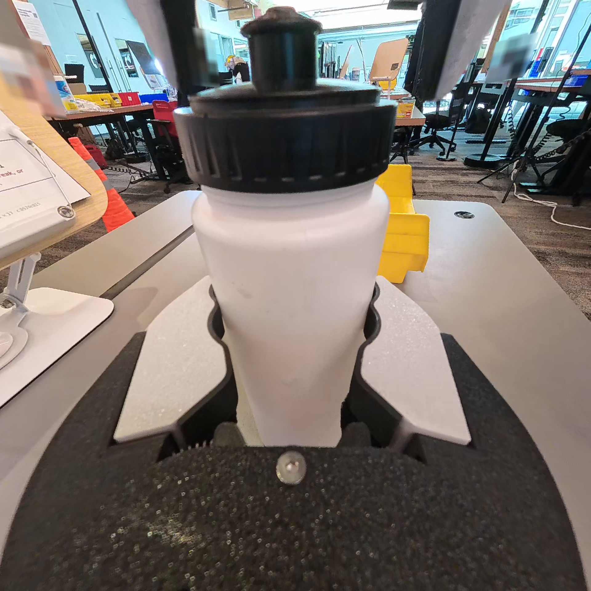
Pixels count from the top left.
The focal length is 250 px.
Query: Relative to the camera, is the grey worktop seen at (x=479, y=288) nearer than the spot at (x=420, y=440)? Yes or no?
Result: no
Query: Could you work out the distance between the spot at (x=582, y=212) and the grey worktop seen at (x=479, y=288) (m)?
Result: 2.680 m
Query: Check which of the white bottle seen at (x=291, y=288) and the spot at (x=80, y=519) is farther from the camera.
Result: the white bottle seen at (x=291, y=288)
